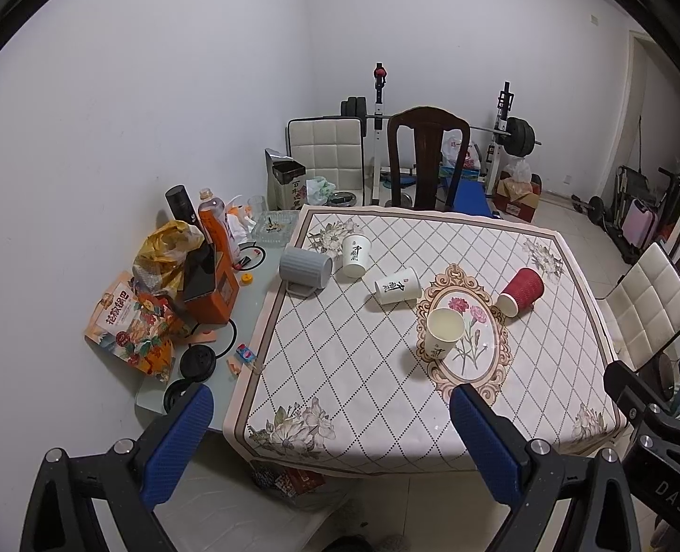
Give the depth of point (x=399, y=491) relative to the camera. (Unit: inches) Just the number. 34.7
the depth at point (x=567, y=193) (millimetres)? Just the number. 2326
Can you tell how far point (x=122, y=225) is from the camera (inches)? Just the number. 19.2
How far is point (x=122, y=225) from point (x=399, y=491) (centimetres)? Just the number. 125.2
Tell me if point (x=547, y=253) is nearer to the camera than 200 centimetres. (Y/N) Y
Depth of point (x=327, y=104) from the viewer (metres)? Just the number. 2.162
